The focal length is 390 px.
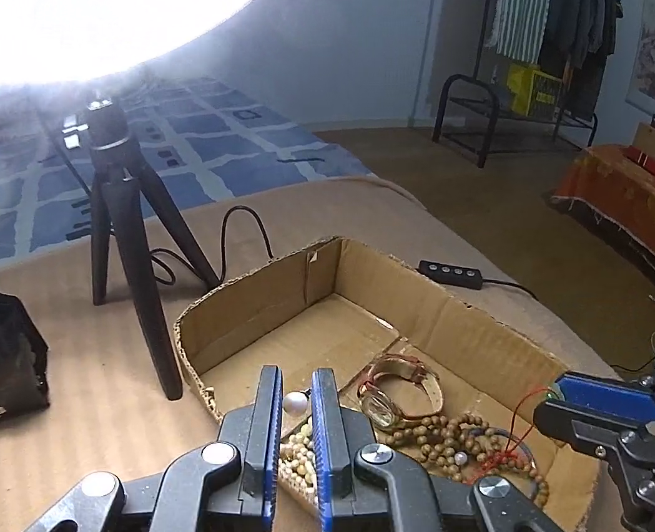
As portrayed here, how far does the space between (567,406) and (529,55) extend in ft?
6.89

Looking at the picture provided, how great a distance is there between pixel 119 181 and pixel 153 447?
0.17 metres

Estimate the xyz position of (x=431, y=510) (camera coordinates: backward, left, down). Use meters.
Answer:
(-0.060, -0.020, 0.045)

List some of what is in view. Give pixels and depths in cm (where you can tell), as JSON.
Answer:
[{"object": "black tripod", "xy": [124, 224], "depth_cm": 21.2}, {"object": "watch", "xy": [395, 393]}, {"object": "small white pearl", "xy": [293, 402], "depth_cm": 24.4}]

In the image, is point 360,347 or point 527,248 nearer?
point 360,347

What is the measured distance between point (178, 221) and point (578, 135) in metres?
3.28

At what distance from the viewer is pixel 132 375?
0.834ft

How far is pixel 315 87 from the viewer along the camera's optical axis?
1613 mm

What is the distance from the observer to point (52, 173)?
53.9 centimetres

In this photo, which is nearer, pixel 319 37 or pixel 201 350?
pixel 201 350

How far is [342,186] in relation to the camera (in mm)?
538

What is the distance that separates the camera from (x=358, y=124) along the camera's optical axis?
72.96 inches

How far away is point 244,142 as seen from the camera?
0.69 metres

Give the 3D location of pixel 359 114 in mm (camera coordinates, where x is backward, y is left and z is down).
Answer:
(-1826, -169, -760)

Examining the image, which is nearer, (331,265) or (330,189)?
(331,265)

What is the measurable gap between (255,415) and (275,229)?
35.0cm

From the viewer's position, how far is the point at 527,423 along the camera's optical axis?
0.25 m

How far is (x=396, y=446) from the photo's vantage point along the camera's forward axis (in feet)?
0.74
